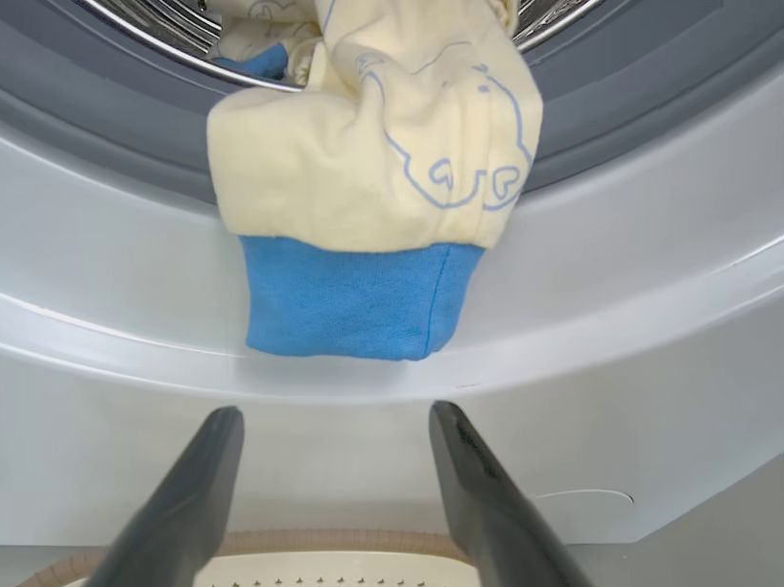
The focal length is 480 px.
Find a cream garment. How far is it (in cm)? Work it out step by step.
Pixel: (369, 163)
Edge pixels: (212, 180), (525, 180)
Apparent span = 525 - 212 = 313 px
True span ≈ 8.9 cm
Distance = focal length · true span / apparent span = 480 · 8.9 / 313 = 13.6 cm
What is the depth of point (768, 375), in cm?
21.2
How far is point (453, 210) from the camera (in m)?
0.133
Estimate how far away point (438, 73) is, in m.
0.143
